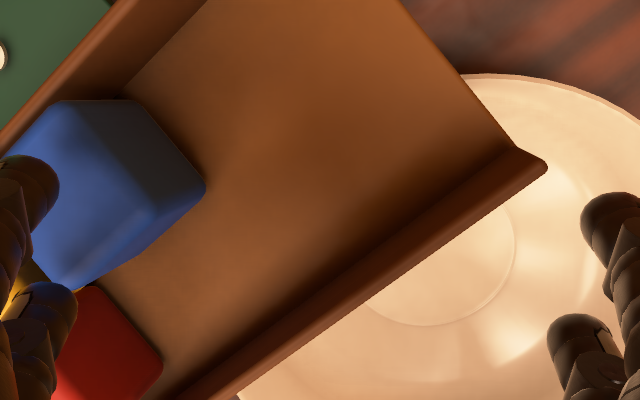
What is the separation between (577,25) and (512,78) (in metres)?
0.103

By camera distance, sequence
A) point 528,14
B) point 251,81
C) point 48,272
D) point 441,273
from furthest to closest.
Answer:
1. point 441,273
2. point 528,14
3. point 251,81
4. point 48,272

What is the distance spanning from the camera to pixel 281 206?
0.633ft

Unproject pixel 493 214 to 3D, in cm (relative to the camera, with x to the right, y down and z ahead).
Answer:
(11.1, 0.9, 32.0)

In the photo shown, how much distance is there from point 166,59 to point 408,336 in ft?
0.830

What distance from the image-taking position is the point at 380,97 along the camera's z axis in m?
0.178

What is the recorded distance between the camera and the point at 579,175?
0.288 m

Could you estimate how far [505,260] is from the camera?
33.3cm

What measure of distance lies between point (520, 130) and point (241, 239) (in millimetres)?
173

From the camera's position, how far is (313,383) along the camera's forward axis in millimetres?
334

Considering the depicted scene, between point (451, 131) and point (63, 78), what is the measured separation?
0.130 m

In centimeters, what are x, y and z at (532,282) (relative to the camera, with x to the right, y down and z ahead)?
(14.1, 5.5, 33.2)

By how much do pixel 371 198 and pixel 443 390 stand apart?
0.739ft

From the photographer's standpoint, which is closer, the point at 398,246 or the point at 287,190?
the point at 398,246

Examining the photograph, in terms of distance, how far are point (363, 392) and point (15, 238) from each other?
297 millimetres

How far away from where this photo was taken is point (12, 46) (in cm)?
28.0

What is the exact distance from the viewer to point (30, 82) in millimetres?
288

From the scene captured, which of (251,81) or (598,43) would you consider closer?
(251,81)

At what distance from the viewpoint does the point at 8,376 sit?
62 millimetres

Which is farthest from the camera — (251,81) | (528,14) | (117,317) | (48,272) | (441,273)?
(441,273)

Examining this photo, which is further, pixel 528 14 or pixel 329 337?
pixel 329 337

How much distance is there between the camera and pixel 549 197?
0.303 m

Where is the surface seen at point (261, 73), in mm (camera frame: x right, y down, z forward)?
(-22, -47, 184)
